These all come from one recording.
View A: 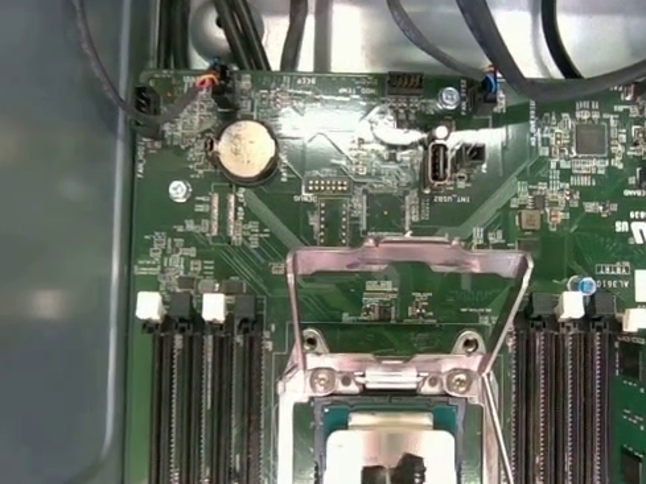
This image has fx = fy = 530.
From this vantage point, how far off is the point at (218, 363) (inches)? 7.0 inches
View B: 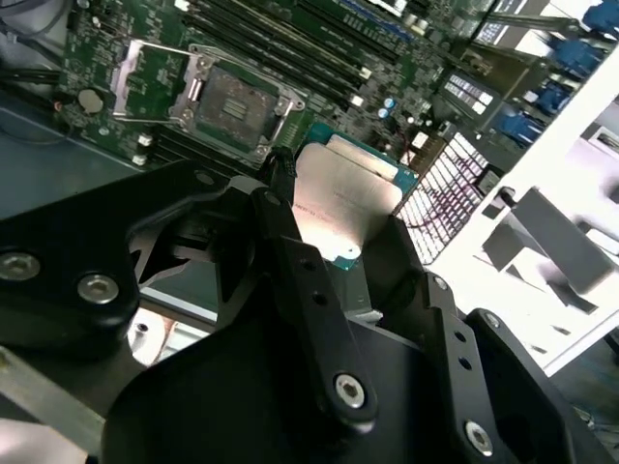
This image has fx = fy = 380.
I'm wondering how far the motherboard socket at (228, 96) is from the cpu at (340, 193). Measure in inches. 8.4 inches
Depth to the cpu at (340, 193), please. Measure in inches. 5.9 inches
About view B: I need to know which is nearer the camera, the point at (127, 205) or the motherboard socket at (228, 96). the point at (127, 205)
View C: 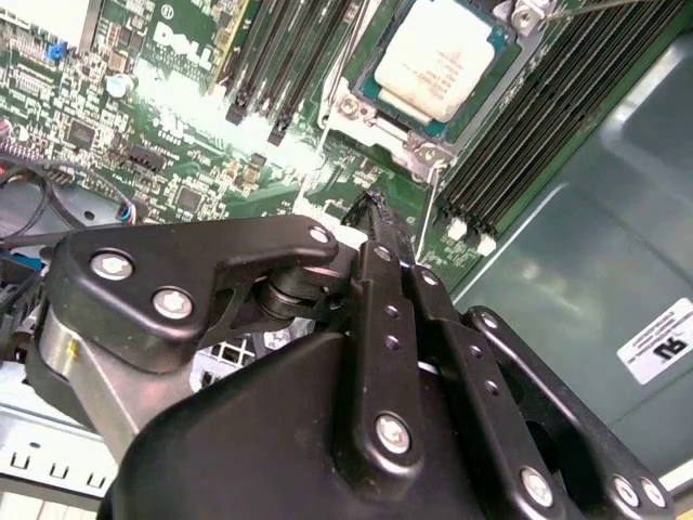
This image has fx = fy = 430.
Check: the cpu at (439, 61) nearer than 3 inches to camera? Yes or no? no
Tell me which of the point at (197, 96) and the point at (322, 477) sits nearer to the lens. the point at (322, 477)
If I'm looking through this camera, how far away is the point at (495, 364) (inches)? 3.9 inches
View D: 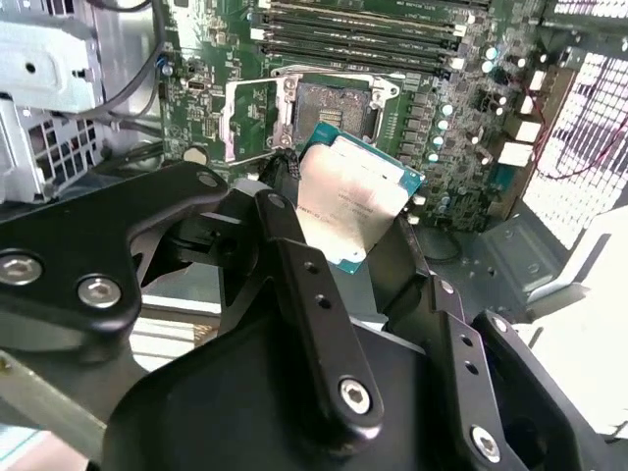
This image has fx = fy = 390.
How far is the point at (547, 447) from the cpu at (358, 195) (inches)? 3.8 inches
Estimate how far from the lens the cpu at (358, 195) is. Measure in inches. 5.9 inches
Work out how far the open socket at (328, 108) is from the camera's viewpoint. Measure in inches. 12.5 inches
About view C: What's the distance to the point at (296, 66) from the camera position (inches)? 7.6 inches
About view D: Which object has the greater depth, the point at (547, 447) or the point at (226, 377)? the point at (547, 447)
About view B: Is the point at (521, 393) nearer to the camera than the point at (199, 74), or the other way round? the point at (521, 393)
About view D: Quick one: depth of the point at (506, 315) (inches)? 10.0 inches
